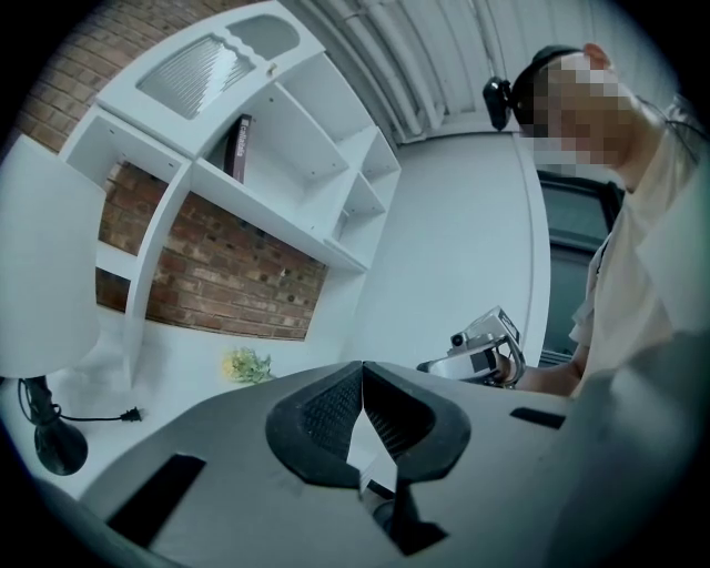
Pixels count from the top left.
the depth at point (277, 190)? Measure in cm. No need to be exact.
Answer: ~59 cm
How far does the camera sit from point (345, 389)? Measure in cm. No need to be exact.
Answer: ~9 cm
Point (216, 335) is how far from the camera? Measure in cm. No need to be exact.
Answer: ~49 cm
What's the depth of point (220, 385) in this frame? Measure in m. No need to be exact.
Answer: ~0.36 m
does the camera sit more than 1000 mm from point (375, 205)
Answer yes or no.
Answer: No
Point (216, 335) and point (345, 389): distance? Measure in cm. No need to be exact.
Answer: ~66 cm
